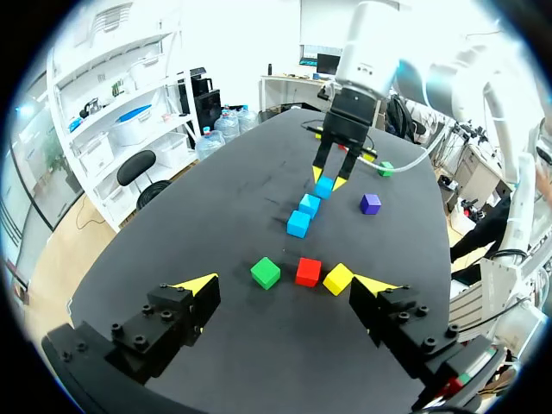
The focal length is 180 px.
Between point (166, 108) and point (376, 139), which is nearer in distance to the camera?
point (376, 139)

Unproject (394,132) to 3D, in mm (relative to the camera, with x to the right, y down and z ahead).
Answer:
(807, -574, 1060)

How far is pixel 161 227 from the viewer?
30.7cm

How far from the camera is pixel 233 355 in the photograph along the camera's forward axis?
0.571 ft

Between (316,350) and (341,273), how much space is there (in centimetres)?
11.3

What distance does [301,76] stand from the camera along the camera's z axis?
2.167 metres

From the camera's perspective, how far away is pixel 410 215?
0.348 meters

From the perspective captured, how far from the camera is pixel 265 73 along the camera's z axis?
2.353 meters

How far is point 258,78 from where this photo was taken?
2.305 meters

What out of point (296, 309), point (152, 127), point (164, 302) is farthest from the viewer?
point (152, 127)

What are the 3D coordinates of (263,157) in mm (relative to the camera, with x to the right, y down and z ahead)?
(-56, -145, 475)

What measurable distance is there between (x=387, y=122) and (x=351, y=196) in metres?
1.122

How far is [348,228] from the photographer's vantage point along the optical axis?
320mm

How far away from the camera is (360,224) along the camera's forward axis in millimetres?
328

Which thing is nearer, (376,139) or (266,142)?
(266,142)

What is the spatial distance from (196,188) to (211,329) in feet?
1.005

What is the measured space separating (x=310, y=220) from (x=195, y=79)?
78.97 inches

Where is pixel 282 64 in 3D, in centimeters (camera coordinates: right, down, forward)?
(-3.2, -264.2, 248.6)

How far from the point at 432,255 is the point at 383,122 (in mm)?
2607

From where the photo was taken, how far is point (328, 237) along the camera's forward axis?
0.307 meters

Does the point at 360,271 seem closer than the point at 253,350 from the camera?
No

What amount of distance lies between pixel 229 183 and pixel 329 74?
295.0cm

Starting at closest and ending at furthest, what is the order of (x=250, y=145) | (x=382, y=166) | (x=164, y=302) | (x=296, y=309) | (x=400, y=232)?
1. (x=164, y=302)
2. (x=296, y=309)
3. (x=400, y=232)
4. (x=382, y=166)
5. (x=250, y=145)
